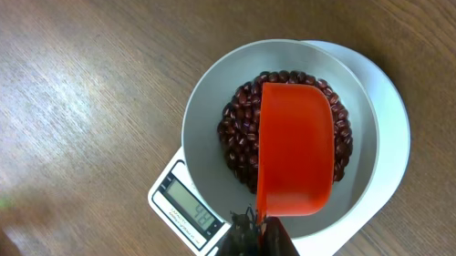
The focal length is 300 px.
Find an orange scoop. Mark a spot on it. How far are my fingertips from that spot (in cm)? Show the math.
Where the fingertips would meet: pixel (261, 230), depth ≈ 9.5 cm
Orange scoop: pixel (295, 144), depth ≈ 11.1 cm
Forward = object depth − fingertip depth = 11.1 − 9.5 = 1.6 cm
Right of the fingertips ≈ 1.3 cm
Down from the fingertips ≈ -2.6 cm
Total distance = √(forward² + right² + down²) = √(1.6² + 1.3² + (-2.6)²) = 3.3 cm
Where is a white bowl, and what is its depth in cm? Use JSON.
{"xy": [269, 55], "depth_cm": 19.0}
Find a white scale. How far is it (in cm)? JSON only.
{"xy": [176, 201], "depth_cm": 26.8}
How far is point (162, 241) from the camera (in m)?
0.294
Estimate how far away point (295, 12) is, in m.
0.257
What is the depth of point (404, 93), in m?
0.236
